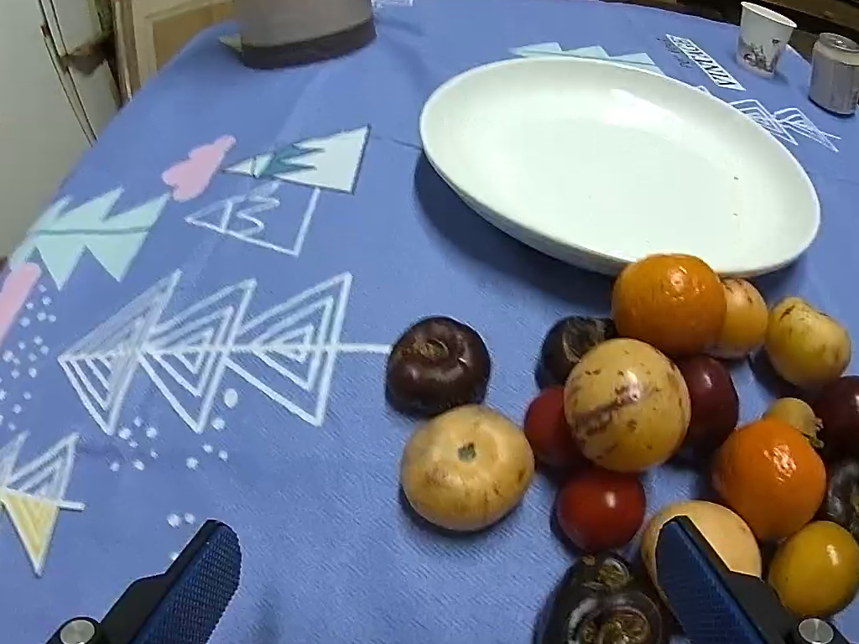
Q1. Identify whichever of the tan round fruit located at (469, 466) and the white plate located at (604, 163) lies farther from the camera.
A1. That would be the white plate.

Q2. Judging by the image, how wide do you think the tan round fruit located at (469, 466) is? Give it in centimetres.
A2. 4.4 centimetres wide.

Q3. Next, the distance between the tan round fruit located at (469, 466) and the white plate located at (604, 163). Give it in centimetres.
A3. That's roughly 23.9 centimetres.

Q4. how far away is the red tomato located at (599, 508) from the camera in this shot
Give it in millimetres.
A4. 160 millimetres or so.

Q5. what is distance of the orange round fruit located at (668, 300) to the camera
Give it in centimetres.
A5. Close to 17.4 centimetres.

